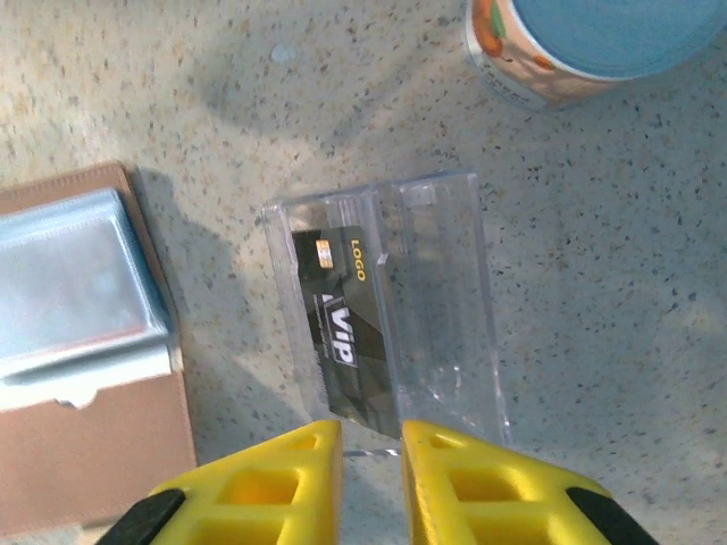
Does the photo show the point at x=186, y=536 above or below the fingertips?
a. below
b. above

a

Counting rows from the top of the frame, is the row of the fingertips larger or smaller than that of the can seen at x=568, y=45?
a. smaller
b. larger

b

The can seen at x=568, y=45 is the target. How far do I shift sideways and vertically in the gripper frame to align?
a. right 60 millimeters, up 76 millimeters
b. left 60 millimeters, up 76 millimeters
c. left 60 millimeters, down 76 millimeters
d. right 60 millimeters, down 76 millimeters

a

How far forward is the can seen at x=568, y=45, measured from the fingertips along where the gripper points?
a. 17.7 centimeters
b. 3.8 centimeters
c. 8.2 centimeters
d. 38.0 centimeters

c

